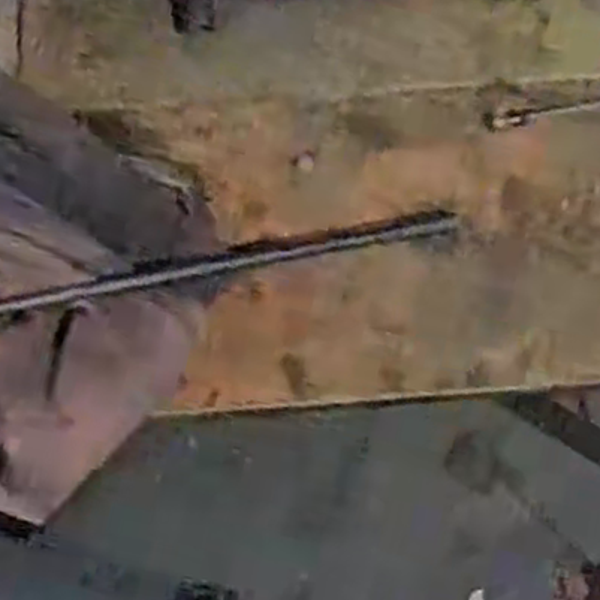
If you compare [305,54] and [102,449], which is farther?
[305,54]

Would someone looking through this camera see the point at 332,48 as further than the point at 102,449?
Yes

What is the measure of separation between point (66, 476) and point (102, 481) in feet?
0.064

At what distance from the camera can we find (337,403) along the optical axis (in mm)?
612

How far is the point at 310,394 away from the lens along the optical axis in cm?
61.7

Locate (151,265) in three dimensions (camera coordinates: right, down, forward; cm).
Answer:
(-8.6, -2.0, 62.4)

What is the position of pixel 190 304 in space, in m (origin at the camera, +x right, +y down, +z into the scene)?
(-0.063, 0.003, 0.618)

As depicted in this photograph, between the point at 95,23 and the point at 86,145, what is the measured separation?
76 millimetres

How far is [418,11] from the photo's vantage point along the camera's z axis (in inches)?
26.26

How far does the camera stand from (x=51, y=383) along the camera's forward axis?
1.921ft

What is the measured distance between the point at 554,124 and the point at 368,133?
112mm

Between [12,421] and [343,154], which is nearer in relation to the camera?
[12,421]

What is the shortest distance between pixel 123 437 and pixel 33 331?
0.249 feet

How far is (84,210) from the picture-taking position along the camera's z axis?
63.0cm

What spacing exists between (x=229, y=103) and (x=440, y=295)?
175 millimetres

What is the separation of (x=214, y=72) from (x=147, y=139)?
60 mm

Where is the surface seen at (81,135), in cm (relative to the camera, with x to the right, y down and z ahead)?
(-12.9, -9.7, 64.2)

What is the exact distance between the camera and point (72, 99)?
0.644m

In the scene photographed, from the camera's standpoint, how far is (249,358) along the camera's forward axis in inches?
24.29

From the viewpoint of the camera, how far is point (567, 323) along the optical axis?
1.989 ft

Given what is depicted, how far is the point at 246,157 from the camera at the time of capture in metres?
0.653
